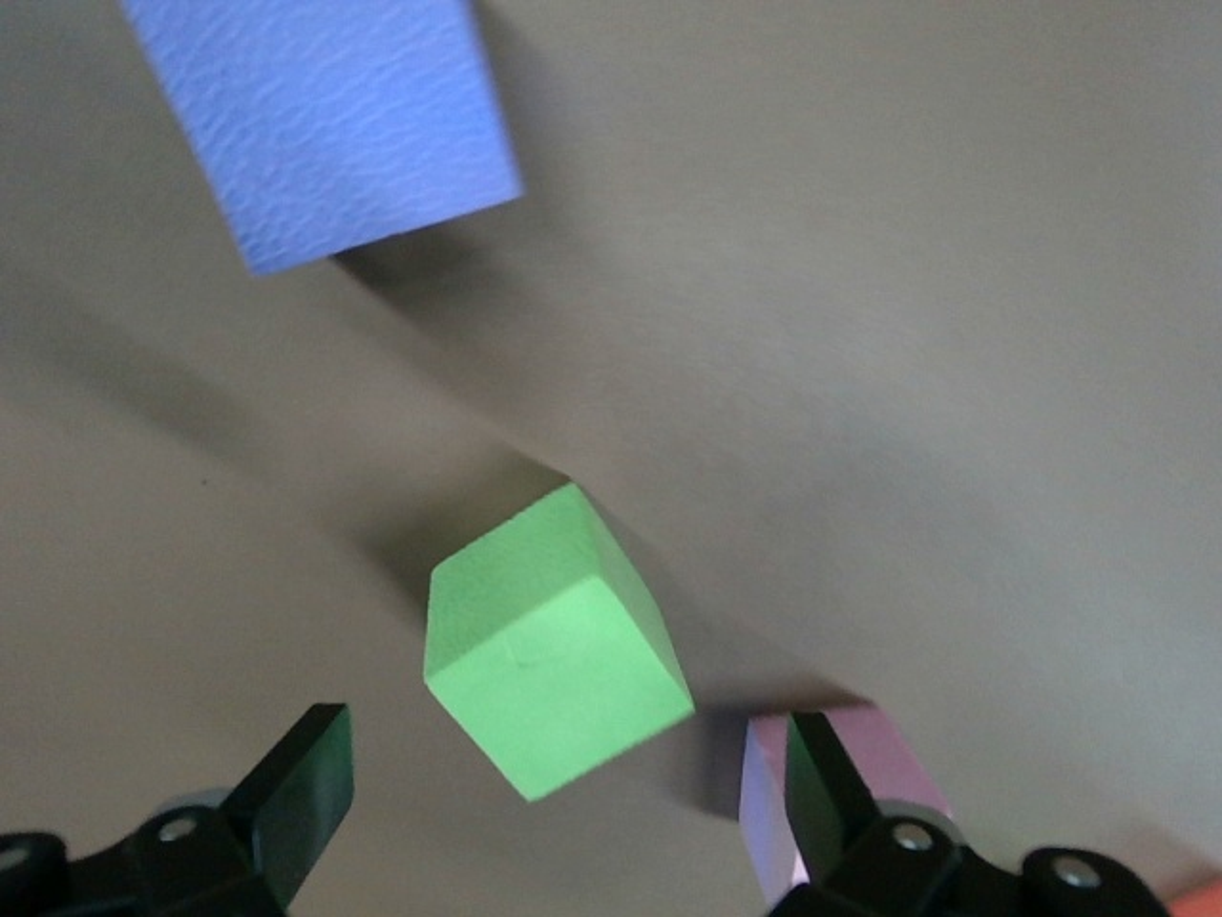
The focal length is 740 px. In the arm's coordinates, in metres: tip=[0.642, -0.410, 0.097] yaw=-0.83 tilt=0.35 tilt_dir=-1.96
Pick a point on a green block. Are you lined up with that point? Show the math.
Green block: pixel (548, 654)
Going straight down, the gripper lands at: (553, 624)
Error right in the image: about -0.001 m
Error up in the image: about -0.010 m
Image right, in the arm's axes = (cos(yaw), sin(yaw)) = (cos(-0.83), sin(-0.83)) = (0.675, -0.738)
Image up, in the arm's axes = (-sin(yaw), cos(yaw)) = (0.738, 0.675)
Move = error right * image right + error up * image up = -0.001 * (0.675, -0.738) + (-0.010) * (0.738, 0.675) = (-0.008, -0.006) m
New position = tip + move = (0.642, -0.410) + (-0.008, -0.006) = (0.634, -0.416) m
Length of the move = sqrt((-0.008)^2 + (-0.006)^2) = 0.010 m
Lined up (within 0.02 m)? 0.010 < 0.02, so yes
